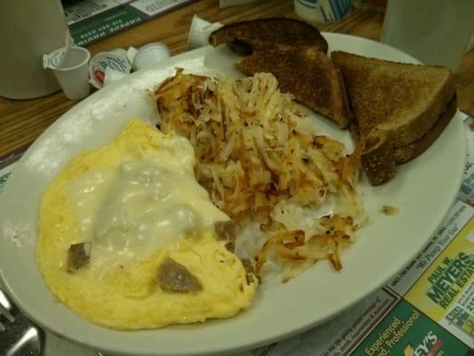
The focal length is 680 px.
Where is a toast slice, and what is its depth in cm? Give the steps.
Pixel: (289, 61)
Endpoints: (230, 24), (349, 111)
Span in the image = sqrt((349 - 230)^2 + (111 - 24)^2) = 147 px
Actual span ≈ 11.5 cm
Distance = focal length * actual span / span in the image = 680 * 11.5 / 147 = 53.2 cm
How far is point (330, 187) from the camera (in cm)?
44.4
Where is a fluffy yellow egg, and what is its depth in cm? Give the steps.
Pixel: (138, 237)
Endpoints: (67, 165), (227, 317)
Span in the image = sqrt((227 - 67)^2 + (317 - 165)^2) = 221 px
Actual span ≈ 13.0 cm
Distance = focal length * actual span / span in the image = 680 * 13.0 / 221 = 40.0 cm
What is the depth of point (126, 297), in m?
0.380
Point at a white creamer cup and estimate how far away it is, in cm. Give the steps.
Pixel: (70, 70)
Endpoints: (60, 48), (84, 97)
Span in the image = sqrt((84 - 60)^2 + (97 - 48)^2) = 55 px
Actual span ≈ 4.6 cm
Distance = focal length * actual span / span in the image = 680 * 4.6 / 55 = 56.9 cm
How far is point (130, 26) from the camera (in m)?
0.670
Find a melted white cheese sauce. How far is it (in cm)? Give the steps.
Pixel: (140, 206)
Endpoints: (78, 230), (197, 184)
Span in the image = sqrt((197 - 78)^2 + (230 - 184)^2) = 128 px
Actual span ≈ 7.8 cm
Distance = focal length * actual span / span in the image = 680 * 7.8 / 128 = 41.4 cm
